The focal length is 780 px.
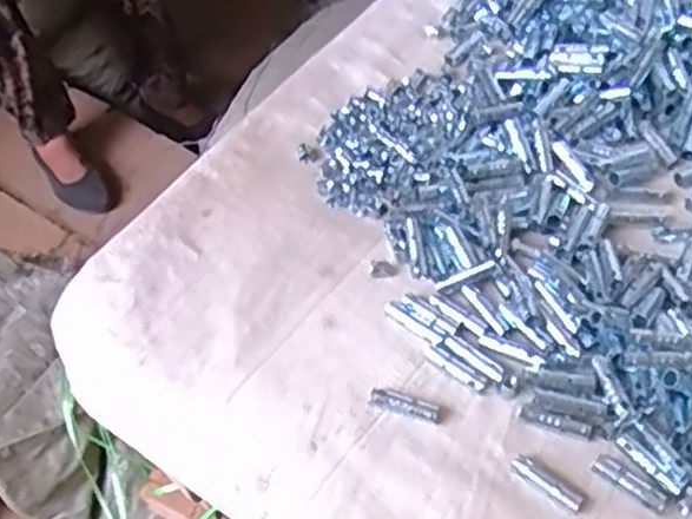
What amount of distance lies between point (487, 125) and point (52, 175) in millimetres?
895

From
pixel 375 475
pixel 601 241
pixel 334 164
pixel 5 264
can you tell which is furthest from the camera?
pixel 5 264

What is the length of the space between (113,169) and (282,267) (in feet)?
2.797

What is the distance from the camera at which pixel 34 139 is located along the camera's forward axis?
126.4 cm

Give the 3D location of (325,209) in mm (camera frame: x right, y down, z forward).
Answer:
(-14, -36, 559)

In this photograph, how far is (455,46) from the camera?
64.1cm

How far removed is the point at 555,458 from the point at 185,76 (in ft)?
4.163

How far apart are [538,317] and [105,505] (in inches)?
24.37

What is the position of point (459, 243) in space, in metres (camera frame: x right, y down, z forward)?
(0.076, -0.011, 0.527)

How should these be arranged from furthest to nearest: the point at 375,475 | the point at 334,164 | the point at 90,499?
the point at 90,499, the point at 334,164, the point at 375,475

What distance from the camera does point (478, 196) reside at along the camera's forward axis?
54.3cm

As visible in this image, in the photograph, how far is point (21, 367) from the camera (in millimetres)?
946

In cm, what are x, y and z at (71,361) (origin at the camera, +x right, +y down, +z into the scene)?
(-19.0, 7.0, 53.7)

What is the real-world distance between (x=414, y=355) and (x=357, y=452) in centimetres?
7.3

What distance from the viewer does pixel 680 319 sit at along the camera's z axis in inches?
19.09

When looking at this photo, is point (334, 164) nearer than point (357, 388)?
No

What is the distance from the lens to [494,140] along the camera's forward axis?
1.892 ft

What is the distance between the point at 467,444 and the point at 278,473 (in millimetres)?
111

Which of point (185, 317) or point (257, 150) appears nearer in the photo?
point (185, 317)

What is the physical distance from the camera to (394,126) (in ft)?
1.949

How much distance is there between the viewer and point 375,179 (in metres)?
0.568

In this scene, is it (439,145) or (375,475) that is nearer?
(375,475)

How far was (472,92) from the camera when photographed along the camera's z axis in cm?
60.4
